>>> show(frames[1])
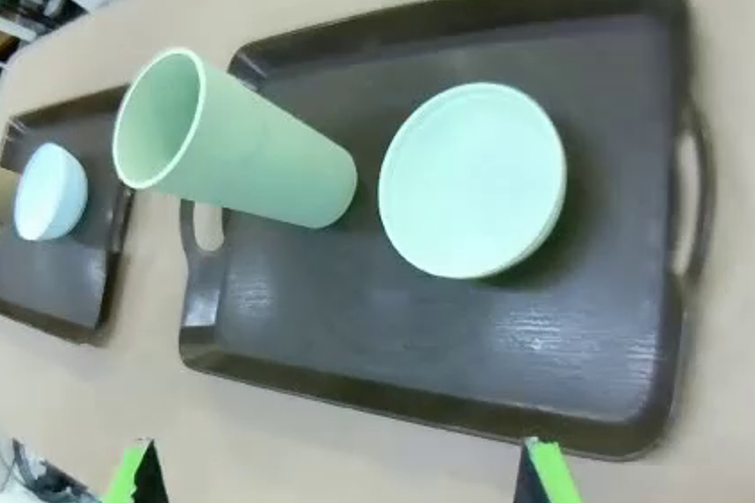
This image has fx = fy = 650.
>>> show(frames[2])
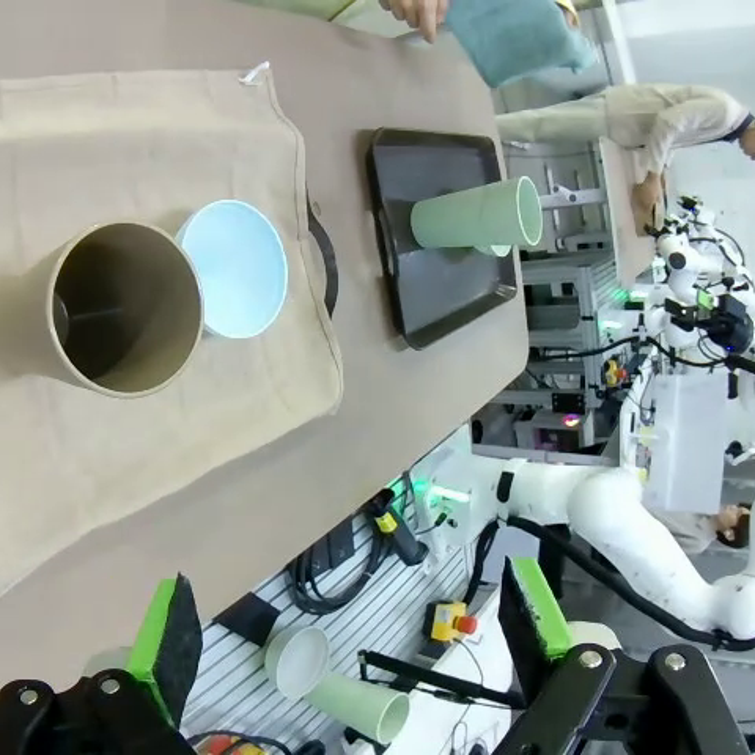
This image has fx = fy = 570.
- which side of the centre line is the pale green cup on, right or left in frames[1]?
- left
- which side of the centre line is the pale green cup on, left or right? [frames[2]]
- right
